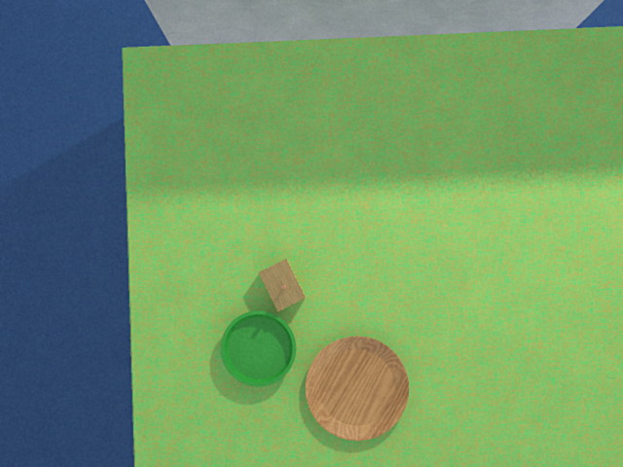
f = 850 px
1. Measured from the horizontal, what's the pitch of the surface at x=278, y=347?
About 0°
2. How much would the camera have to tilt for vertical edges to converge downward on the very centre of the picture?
About 4°
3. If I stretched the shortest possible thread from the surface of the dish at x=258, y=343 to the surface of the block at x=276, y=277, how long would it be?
About 0.5 cm
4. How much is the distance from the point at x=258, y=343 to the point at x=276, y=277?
About 9.9 cm
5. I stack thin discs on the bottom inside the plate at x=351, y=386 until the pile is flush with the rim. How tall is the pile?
About 0.8 cm
